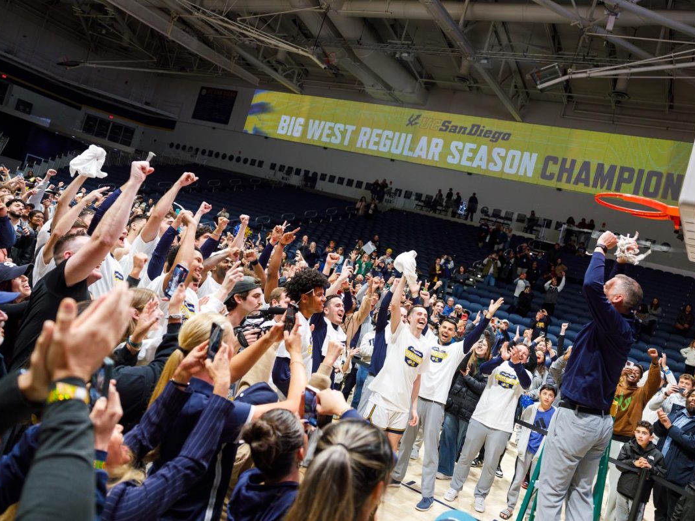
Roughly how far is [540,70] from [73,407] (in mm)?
16792

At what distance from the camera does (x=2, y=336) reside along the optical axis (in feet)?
8.68

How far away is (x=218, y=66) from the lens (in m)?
28.4

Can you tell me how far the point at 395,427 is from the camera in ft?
15.9

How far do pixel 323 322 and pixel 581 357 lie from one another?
6.05 feet

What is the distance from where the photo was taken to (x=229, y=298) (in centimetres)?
367

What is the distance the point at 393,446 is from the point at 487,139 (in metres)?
15.2

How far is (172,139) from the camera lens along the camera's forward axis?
100ft

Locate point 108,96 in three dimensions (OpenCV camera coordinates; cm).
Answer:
(-1158, -793, 2921)

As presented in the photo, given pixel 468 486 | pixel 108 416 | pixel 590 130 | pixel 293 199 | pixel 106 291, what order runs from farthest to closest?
pixel 293 199, pixel 590 130, pixel 468 486, pixel 106 291, pixel 108 416

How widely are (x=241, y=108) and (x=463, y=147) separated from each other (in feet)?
43.4

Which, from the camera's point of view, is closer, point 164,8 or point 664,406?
point 664,406

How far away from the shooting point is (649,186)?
51.7 ft

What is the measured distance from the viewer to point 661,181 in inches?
616

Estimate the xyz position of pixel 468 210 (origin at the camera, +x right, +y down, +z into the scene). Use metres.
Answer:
(4.35, -1.81, 21.41)

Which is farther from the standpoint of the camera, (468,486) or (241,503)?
(468,486)

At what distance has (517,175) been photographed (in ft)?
58.6

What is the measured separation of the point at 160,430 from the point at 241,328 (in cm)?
118

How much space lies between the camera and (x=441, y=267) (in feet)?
50.6

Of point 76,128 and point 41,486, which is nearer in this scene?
point 41,486

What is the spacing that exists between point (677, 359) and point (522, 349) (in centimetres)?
802

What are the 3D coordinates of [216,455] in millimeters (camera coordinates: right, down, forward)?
(-473, 705, 2170)

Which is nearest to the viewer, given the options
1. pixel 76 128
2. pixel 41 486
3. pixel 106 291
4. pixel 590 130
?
pixel 41 486
